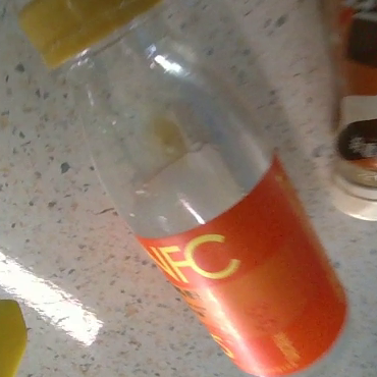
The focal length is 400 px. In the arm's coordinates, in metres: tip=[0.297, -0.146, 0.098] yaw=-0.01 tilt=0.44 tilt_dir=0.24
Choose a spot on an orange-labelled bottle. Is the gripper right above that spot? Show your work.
Orange-labelled bottle: pixel (243, 289)
Going straight down, the gripper lands at: (175, 255)
Error right in the picture ≈ 0.020 m
Error up in the picture ≈ -0.014 m
Picture right, in the arm's axes = (cos(yaw), sin(yaw)) = (cos(-0.01), sin(-0.01)) = (1.000, -0.010)
Picture up, in the arm's axes = (-sin(yaw), cos(yaw)) = (0.010, 1.000)
Move = error right × picture right + error up × picture up = 0.020 × (1.000, -0.010) + (-0.014) × (0.010, 1.000) = (0.020, -0.014) m
Goal = tip + move = (0.297, -0.146) + (0.020, -0.014) = (0.317, -0.160) m
Distance to move = √(0.020² + (-0.014)²) = 0.024 m
Lined up (within 0.02 m)? 0.024 ≥ 0.02, so no
